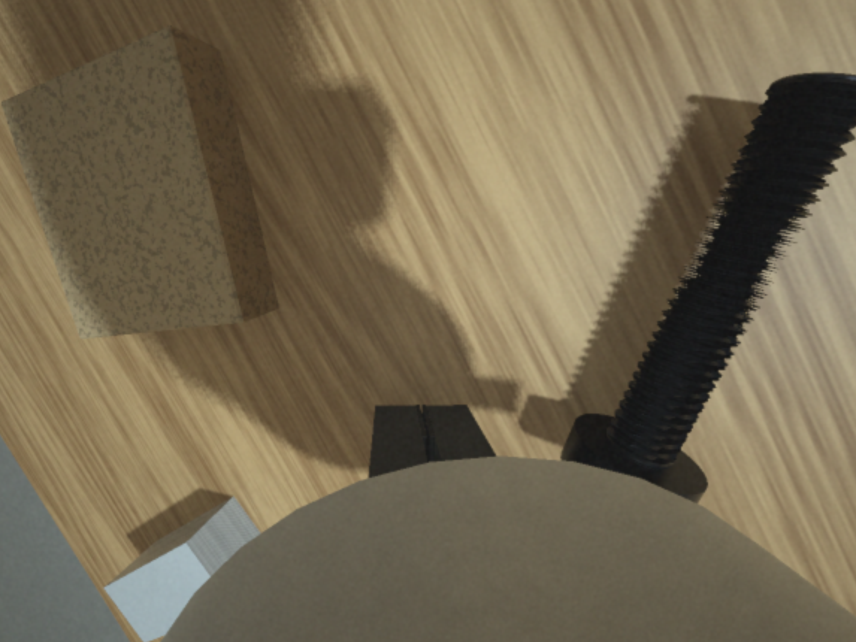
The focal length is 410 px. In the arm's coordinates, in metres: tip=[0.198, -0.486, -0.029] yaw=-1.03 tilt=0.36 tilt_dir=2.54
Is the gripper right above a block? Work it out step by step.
Block: pixel (178, 568)
Spot straight below the gripper: (426, 427)
Offset right in the image ≈ -0.091 m
Offset up in the image ≈ -0.062 m
Image right, in the arm's axes = (cos(yaw), sin(yaw)) = (cos(-1.03), sin(-1.03)) = (0.515, -0.857)
Image up, in the arm's axes = (-sin(yaw), cos(yaw)) = (0.857, 0.515)
Move = offset right × image right + offset up × image up = -0.091 × (0.515, -0.857) + (-0.062) × (0.857, 0.515) = (-0.100, 0.046) m
Goal = tip + move = (0.198, -0.486) + (-0.100, 0.046) = (0.098, -0.440) m
Distance to move = √((-0.100)² + 0.046²) = 0.110 m
Lined up (within 0.02 m)? 0.110 ≥ 0.02, so no
